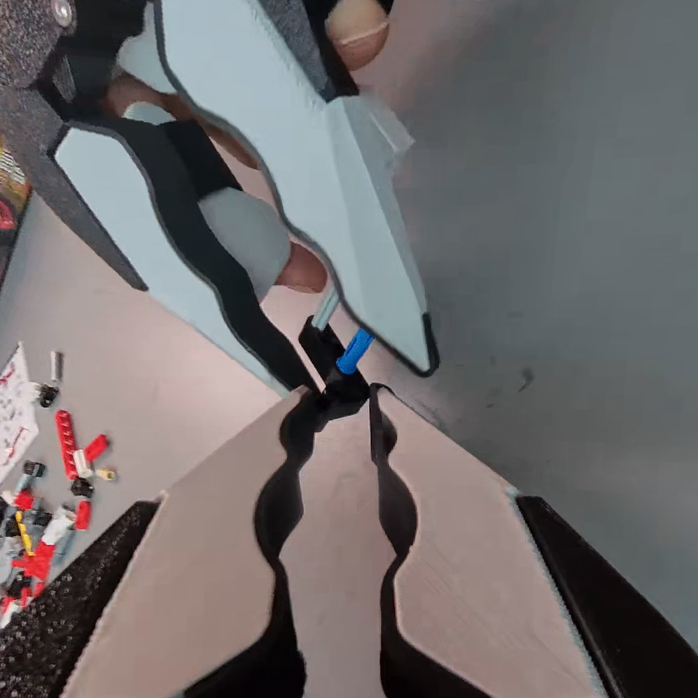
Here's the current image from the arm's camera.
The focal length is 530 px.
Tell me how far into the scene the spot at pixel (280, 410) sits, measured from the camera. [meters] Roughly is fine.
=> 0.12 m or so.
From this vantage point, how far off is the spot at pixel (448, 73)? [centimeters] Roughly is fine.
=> Depth: 23 cm.
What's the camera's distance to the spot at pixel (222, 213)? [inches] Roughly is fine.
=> Roughly 7 in.
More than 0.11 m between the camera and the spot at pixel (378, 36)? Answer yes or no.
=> yes
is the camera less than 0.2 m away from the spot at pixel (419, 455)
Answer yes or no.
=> yes
